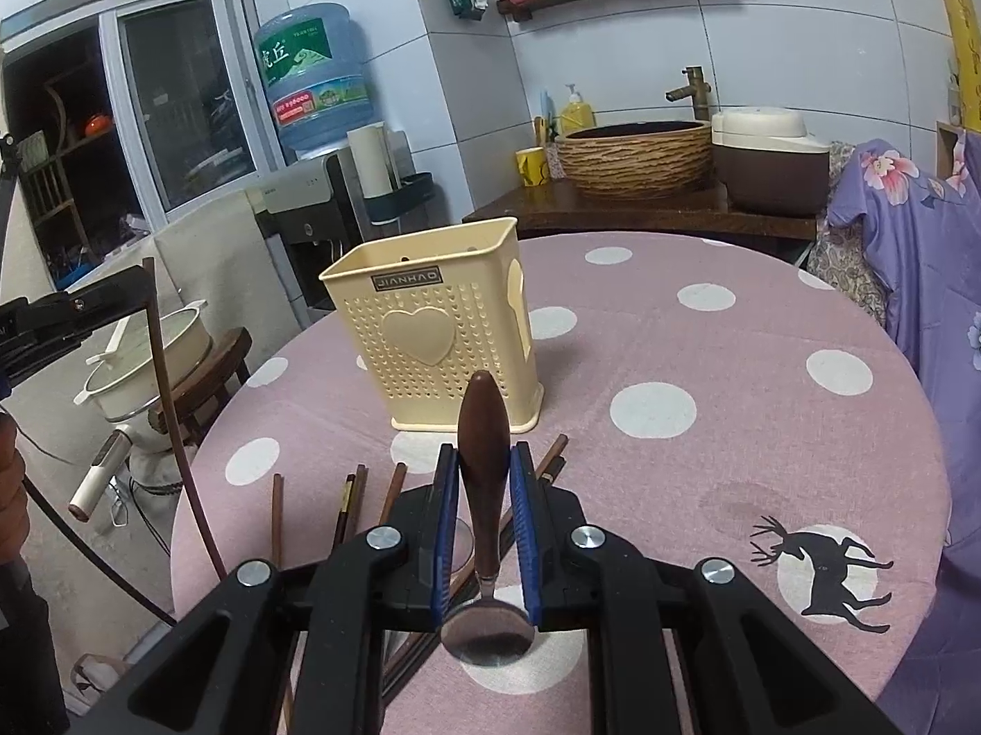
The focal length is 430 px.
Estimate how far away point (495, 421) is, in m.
0.12
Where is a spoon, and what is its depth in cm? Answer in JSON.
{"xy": [483, 428], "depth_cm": 11.4}
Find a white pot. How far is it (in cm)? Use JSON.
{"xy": [184, 350], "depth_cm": 60.1}
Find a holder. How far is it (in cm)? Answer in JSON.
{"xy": [434, 331], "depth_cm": 30.2}
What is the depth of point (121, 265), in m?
0.75
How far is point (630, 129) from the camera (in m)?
0.99
